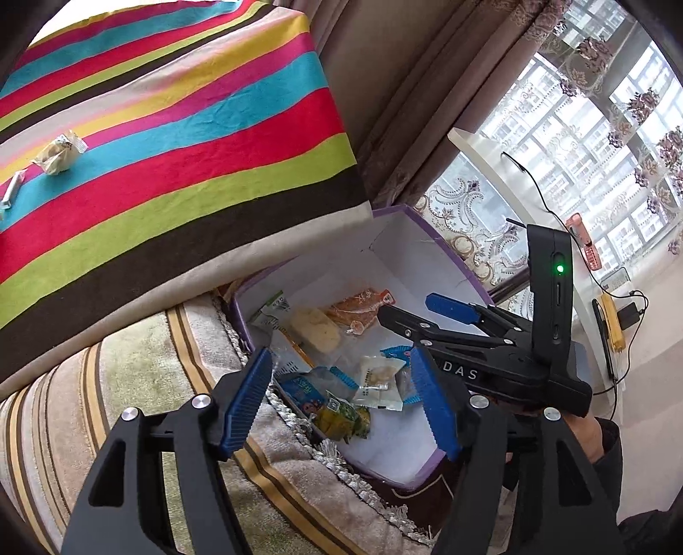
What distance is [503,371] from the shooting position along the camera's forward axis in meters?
0.117

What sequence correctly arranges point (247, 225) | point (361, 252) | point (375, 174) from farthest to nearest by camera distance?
point (375, 174), point (361, 252), point (247, 225)

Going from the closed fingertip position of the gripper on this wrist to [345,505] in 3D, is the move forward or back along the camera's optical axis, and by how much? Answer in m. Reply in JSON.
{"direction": "back", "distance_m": 0.030}

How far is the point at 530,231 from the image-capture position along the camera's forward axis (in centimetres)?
11.9

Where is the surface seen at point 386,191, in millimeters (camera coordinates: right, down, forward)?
(142, -305, 819)

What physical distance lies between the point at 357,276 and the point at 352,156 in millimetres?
195

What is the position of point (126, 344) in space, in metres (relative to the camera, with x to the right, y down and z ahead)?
(-0.133, 0.037, 0.118)

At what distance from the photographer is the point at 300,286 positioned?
36.3cm

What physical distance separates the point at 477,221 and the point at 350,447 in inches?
40.97

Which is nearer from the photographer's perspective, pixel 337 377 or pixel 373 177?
pixel 337 377

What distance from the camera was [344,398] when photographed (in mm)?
294

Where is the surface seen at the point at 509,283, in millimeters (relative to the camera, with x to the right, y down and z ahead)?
(497, -2, 670)

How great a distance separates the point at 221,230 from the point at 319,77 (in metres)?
0.233

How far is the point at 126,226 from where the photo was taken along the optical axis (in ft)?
0.523

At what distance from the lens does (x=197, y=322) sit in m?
0.161

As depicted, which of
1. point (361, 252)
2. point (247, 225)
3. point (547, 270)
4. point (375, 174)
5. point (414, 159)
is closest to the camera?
point (547, 270)

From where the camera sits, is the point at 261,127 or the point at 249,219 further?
the point at 261,127

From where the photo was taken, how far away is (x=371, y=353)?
359mm

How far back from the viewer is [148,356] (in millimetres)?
116

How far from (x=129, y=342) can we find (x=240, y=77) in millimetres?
340

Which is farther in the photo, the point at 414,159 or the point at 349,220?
the point at 414,159

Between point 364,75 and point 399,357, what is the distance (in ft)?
2.384

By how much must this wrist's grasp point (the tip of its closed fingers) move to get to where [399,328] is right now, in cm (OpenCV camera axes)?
(4.2, -0.1, 5.9)

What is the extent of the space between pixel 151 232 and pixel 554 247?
27.9 centimetres

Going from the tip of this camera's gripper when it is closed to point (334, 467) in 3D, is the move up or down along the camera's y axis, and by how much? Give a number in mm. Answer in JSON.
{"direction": "down", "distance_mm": 73}

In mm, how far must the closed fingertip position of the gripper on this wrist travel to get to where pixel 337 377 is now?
190

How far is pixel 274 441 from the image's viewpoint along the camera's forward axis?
115 mm
